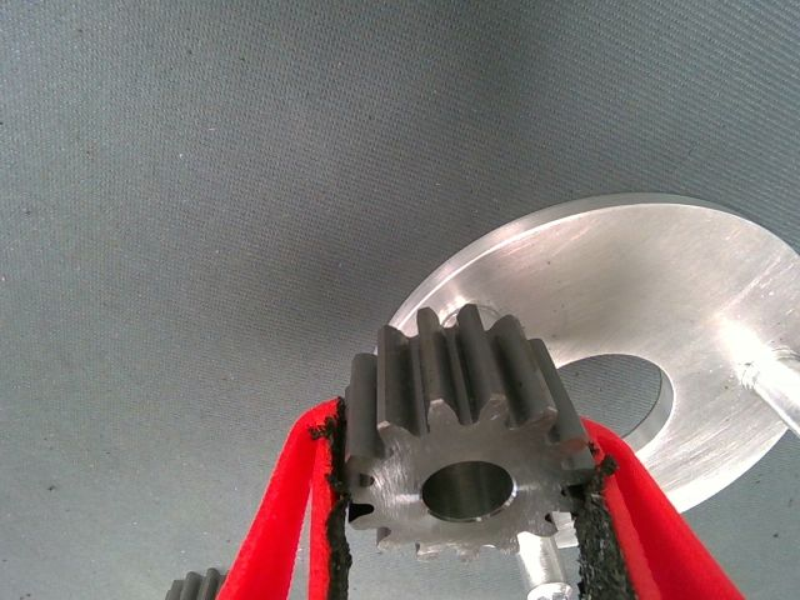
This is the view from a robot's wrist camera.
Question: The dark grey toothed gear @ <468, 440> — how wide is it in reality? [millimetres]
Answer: about 37 millimeters

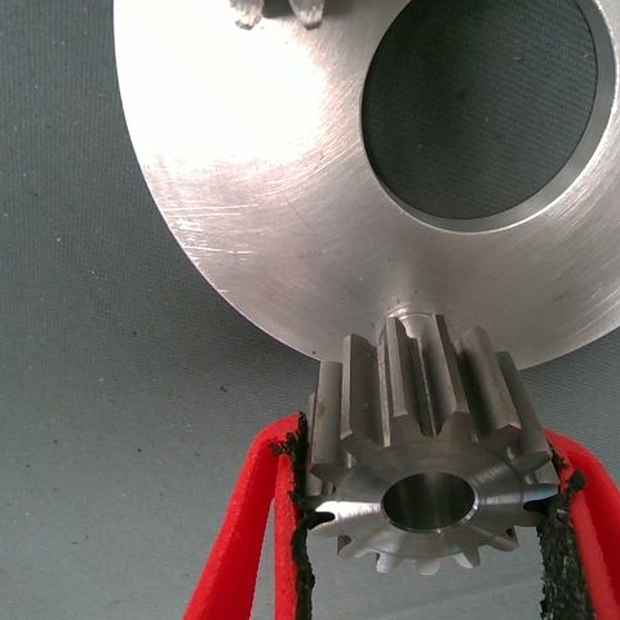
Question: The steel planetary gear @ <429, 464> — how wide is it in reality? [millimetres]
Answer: about 36 millimeters

